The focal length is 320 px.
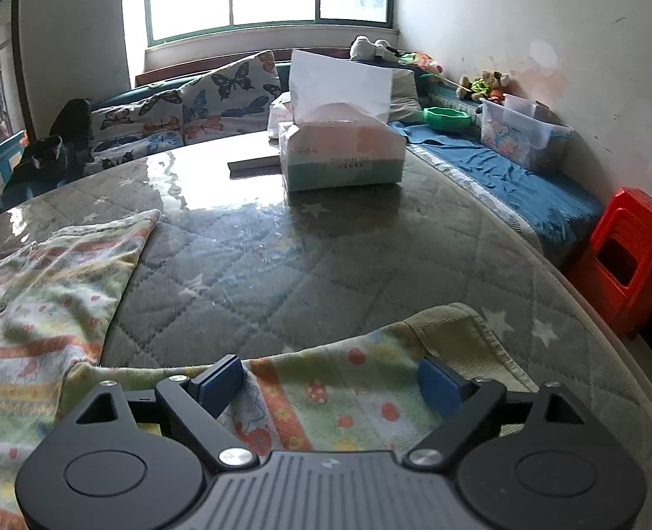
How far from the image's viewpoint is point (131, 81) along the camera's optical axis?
150.3 cm

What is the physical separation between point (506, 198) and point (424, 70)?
1.433 meters

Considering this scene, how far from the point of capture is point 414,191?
324 millimetres

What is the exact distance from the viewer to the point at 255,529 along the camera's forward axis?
35 millimetres

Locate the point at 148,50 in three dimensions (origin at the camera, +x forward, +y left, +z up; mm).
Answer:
(1789, 1355, 1667)

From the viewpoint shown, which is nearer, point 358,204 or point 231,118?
point 358,204

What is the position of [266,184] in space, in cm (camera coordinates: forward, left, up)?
(33.6, 6.4, 8.7)

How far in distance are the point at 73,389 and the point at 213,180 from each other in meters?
0.282

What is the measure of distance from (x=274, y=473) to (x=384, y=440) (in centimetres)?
8.6

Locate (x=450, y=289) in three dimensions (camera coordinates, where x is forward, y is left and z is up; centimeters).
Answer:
(20.8, -8.4, -1.6)

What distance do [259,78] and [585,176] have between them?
176.4cm

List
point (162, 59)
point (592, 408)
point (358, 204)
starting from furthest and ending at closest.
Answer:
point (162, 59)
point (358, 204)
point (592, 408)

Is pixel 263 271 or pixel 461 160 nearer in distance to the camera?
pixel 263 271

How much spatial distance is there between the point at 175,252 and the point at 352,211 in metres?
0.158

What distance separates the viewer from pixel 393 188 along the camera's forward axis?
1.080ft

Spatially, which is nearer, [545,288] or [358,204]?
[545,288]

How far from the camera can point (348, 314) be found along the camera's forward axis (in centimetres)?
19.2

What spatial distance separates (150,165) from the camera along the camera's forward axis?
1.381 feet

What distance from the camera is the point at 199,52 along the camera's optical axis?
1936 millimetres

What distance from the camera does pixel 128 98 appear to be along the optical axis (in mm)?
1451

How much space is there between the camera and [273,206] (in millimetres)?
298

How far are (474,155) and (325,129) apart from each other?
1.266 m

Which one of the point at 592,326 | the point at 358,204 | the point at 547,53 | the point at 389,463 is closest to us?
the point at 389,463
